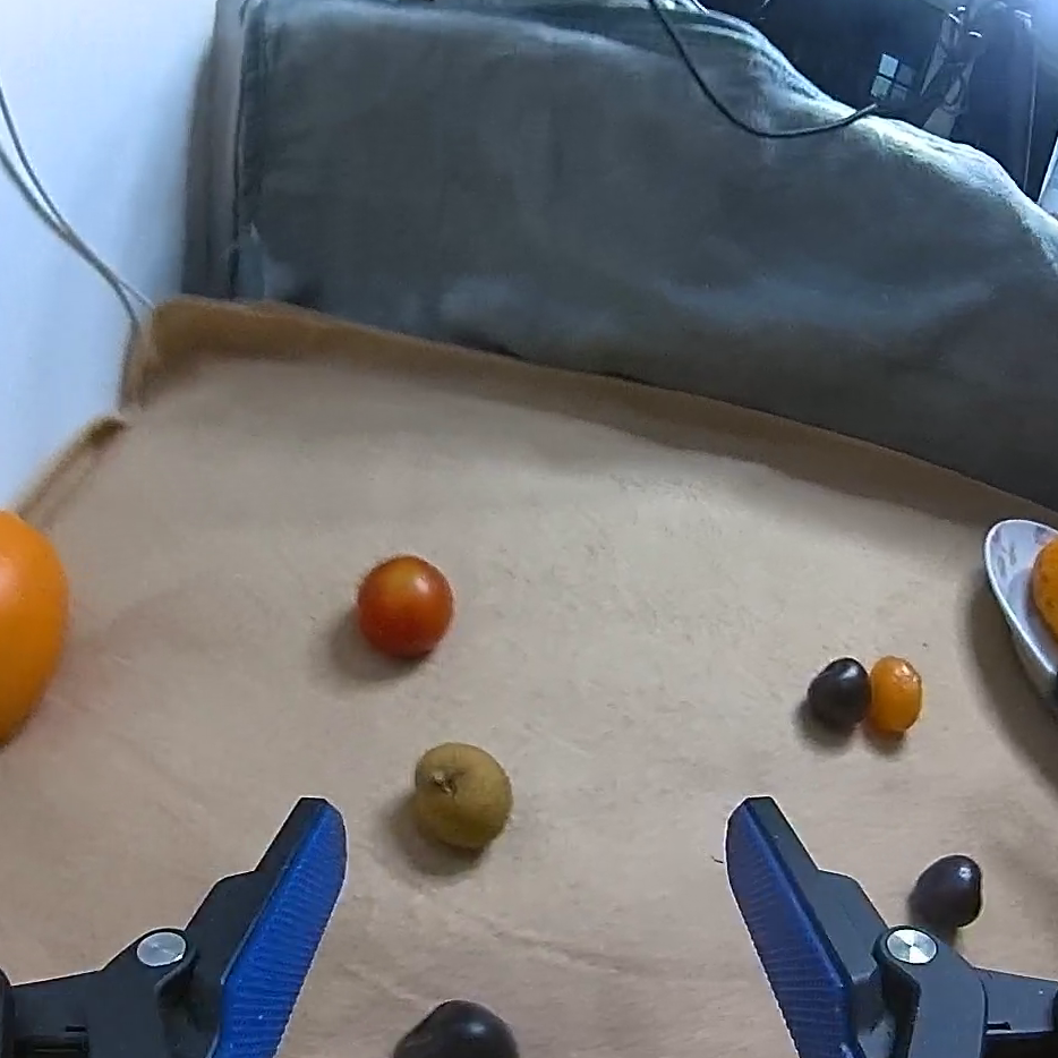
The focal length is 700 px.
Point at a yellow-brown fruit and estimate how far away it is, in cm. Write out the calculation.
Location: (461, 808)
Edges: (450, 850), (472, 746)
Size in the image = sqrt((472 - 450)^2 + (850 - 746)^2) = 106 px
Real size ≈ 2.7 cm
Depth = focal length * real size / size in the image = 700 * 2.7 / 106 = 17.8 cm
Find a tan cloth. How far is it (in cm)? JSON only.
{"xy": [664, 508], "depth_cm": 29.9}
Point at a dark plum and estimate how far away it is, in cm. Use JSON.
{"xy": [455, 1054], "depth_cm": 12.3}
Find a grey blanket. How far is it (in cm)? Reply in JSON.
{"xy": [664, 192], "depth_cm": 27.0}
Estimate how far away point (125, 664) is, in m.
0.193
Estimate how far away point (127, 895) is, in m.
0.146
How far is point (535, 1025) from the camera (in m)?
0.147
